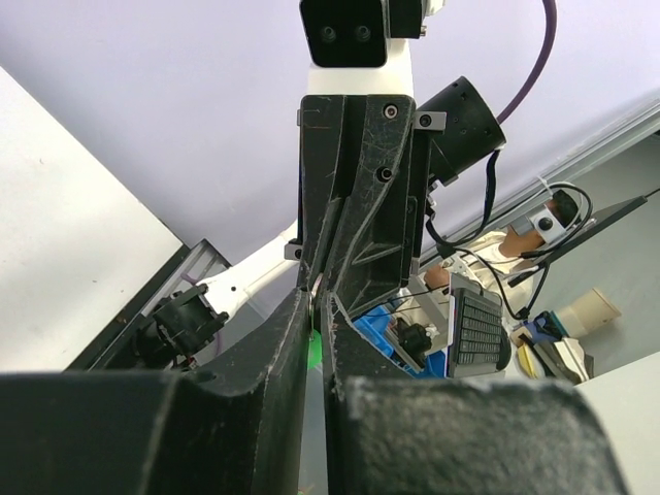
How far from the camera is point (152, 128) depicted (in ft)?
2.407

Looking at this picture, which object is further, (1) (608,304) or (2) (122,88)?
(1) (608,304)

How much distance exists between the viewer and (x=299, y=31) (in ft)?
2.094

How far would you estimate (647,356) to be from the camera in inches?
83.49

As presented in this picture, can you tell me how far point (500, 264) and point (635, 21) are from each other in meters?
0.403

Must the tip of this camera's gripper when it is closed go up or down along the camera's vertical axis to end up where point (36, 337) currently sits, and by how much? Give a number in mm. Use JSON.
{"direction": "down", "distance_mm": 86}

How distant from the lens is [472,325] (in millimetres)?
688

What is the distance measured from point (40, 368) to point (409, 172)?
489 mm

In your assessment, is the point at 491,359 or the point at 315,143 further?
the point at 491,359

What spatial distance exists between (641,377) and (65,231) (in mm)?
2556

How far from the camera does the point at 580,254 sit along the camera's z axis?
311.3 cm

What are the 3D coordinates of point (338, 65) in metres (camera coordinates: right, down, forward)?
(0.006, -0.099, 0.215)

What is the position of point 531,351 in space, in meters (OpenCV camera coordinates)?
(1.311, 0.636, 2.590)

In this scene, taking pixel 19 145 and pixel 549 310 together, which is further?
pixel 549 310

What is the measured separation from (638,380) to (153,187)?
2.440m

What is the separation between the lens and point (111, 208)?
2.273 feet

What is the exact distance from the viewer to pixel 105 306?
58.2 centimetres

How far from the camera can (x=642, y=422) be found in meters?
1.902

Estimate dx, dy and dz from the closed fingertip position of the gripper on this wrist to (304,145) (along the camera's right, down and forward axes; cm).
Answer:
(-0.6, -6.8, 4.7)

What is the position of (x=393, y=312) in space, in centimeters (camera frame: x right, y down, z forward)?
(23.4, 21.7, 145.1)

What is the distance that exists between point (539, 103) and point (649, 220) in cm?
312.9

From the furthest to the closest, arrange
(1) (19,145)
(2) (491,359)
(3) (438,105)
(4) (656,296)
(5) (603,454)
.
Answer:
(4) (656,296) → (2) (491,359) → (1) (19,145) → (3) (438,105) → (5) (603,454)

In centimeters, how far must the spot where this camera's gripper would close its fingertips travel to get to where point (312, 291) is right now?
1.1

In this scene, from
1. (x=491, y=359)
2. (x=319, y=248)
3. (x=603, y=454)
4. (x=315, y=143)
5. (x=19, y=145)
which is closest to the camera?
(x=603, y=454)

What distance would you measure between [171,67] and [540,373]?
257.4 cm

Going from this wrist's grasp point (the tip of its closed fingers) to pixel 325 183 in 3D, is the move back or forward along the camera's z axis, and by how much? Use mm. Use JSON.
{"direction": "forward", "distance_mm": 39}

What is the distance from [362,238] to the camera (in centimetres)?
18.4
